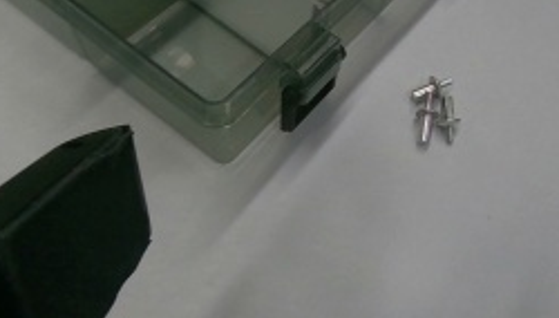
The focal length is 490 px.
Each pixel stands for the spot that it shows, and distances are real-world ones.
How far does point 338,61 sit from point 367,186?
0.045 meters

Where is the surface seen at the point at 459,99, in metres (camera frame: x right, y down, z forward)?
(0.073, -0.024, 0.191)

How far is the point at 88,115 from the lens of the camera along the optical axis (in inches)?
7.10

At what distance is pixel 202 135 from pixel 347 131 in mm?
55

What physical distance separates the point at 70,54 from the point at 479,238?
6.45 inches

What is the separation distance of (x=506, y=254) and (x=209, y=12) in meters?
0.145

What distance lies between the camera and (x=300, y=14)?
0.526 feet

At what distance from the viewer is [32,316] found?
6.3 cm

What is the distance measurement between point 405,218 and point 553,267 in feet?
0.183

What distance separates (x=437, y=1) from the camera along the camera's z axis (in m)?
0.214

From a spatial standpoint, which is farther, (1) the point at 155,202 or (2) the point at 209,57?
(2) the point at 209,57

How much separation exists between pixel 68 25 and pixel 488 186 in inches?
6.16

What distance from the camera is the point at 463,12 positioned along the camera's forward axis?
0.212 meters

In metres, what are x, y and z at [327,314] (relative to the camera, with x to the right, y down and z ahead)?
(0.015, 0.049, 0.151)

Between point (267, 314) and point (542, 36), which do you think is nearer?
point (267, 314)

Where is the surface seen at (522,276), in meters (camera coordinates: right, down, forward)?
(0.085, 0.041, 0.158)

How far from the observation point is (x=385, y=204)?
16.8cm

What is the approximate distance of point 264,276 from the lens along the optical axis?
156mm

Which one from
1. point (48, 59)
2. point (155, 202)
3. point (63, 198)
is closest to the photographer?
point (63, 198)

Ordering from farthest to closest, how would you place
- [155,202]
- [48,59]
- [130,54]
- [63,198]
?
[48,59]
[155,202]
[130,54]
[63,198]

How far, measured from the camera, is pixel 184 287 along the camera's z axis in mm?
153

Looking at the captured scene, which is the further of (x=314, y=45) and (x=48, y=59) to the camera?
(x=48, y=59)

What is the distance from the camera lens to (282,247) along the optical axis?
6.31 inches
